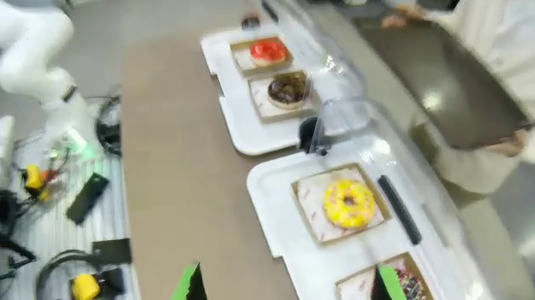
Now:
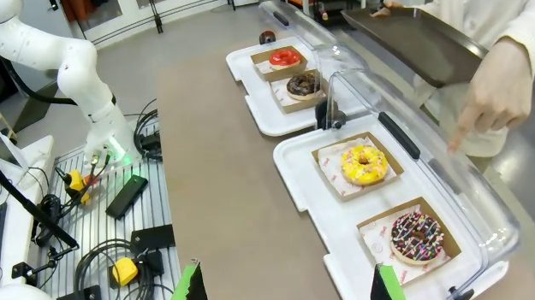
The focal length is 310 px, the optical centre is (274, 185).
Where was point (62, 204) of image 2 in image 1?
[20, 202]
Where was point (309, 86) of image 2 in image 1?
[294, 94]
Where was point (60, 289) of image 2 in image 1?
[21, 299]
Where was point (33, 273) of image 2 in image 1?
out of view
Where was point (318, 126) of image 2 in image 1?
[301, 147]
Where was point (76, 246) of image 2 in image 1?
[35, 258]
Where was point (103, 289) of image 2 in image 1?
out of view
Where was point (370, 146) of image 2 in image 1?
[357, 182]
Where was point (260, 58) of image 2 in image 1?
[240, 47]
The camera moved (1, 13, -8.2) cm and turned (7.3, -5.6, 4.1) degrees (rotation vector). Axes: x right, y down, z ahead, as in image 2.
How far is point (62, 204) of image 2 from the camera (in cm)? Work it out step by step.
Same point in image 1: (20, 202)
Lens distortion: too large to triangulate
Estimated depth ≈ 80.7 cm
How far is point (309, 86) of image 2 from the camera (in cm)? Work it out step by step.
Same point in image 1: (294, 94)
Lens distortion: small
With the camera's turn undone = (294, 94) rotated by (-7.3, 5.6, -4.1) degrees = (319, 133)
Parallax in y = 133 - 86 = 47 px
Pixels from centre = 133 - 185 = -52 px
Depth = (focal length · move down - pixels from centre · move ahead) / parallax = (310 · 13 - (-52) · (-8.2)) / 47 = (4030 - 426.4) / 47 = 3603.6 / 47 = 76.7 cm
